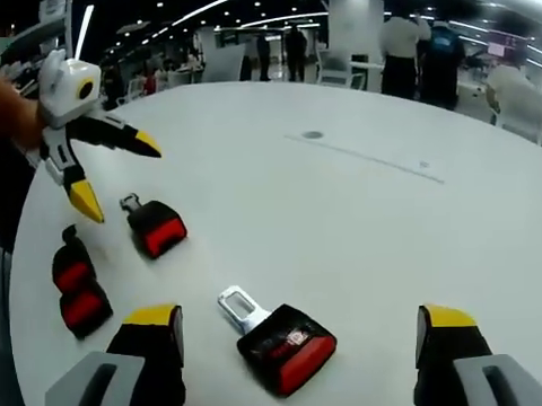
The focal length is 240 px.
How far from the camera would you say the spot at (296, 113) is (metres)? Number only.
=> 0.656
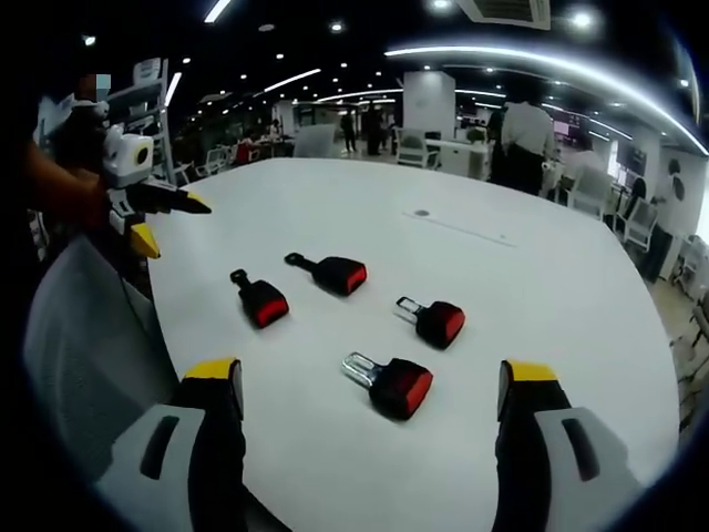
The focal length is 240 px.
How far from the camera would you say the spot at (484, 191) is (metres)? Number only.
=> 0.901
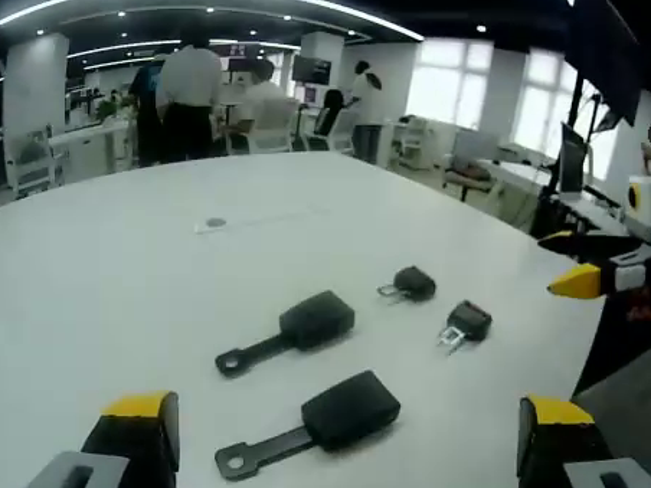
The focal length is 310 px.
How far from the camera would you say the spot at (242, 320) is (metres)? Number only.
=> 0.337
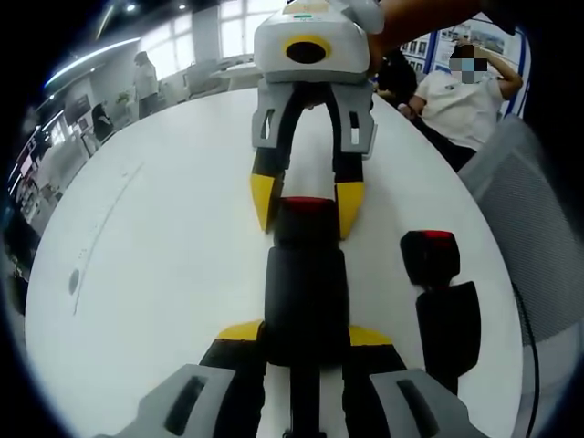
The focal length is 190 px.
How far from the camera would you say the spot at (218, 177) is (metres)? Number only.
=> 0.215
